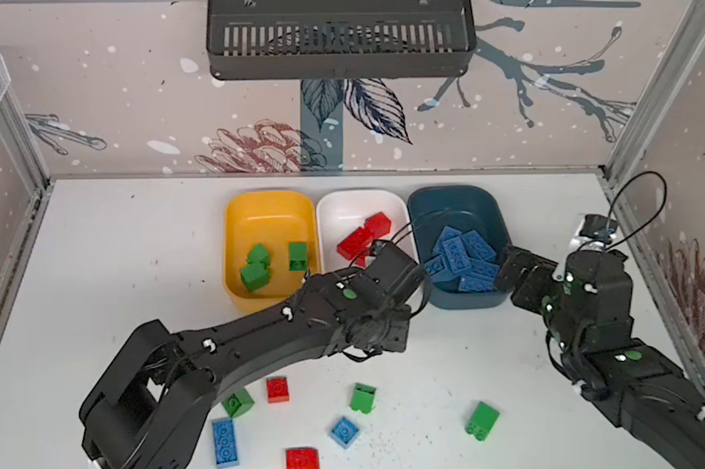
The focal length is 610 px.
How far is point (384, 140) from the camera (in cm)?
122.5
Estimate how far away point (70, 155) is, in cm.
124.4
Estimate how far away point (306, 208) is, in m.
1.11
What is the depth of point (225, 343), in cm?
53.5
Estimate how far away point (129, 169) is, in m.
1.27
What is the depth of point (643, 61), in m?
1.08
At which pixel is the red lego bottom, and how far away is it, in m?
(301, 460), 0.849 m
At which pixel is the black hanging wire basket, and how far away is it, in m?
(420, 40), 1.078 m
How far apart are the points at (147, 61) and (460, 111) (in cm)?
59.7
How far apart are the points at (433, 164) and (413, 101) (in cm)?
16.7
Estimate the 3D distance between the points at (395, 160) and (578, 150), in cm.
36.9
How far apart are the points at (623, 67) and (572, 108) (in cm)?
11.4
